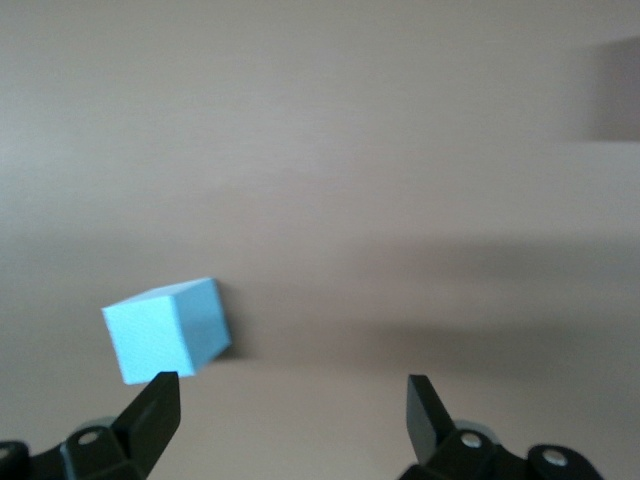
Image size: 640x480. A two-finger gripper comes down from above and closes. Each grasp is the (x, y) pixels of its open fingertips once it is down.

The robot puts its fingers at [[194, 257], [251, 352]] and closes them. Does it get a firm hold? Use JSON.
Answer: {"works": false, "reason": "slips"}

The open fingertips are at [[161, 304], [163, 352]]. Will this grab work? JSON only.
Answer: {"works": false, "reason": "too_narrow"}

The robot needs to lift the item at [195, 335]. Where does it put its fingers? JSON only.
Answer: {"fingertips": [[142, 281], [202, 371]]}

